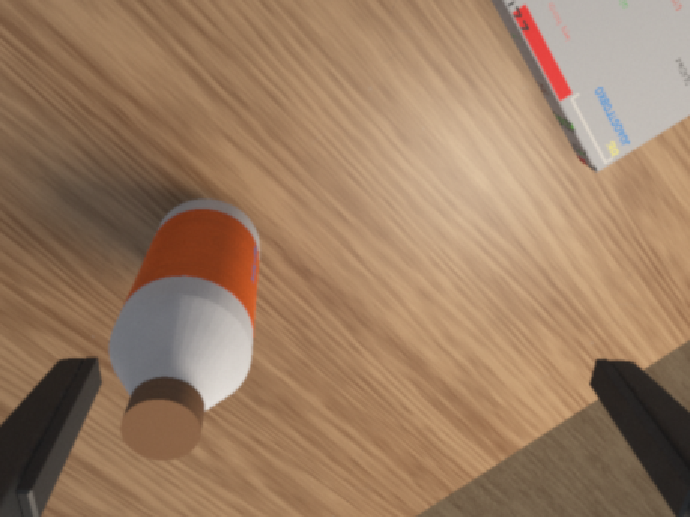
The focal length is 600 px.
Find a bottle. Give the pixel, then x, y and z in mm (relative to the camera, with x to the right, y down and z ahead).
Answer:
[187, 326], at (-66, 28, 247)

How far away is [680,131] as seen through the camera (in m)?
0.357

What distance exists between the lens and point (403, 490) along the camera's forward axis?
1.558ft

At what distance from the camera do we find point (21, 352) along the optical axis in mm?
386

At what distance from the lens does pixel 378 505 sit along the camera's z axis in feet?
1.575

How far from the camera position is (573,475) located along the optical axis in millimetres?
1557

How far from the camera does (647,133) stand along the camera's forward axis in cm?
33.1

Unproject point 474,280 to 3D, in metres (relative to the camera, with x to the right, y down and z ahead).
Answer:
(0.083, 0.013, 0.392)

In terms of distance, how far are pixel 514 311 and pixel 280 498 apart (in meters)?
0.228

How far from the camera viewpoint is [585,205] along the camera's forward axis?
1.226 feet

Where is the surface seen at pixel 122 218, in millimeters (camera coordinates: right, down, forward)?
(-133, -24, 349)

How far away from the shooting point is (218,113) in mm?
325
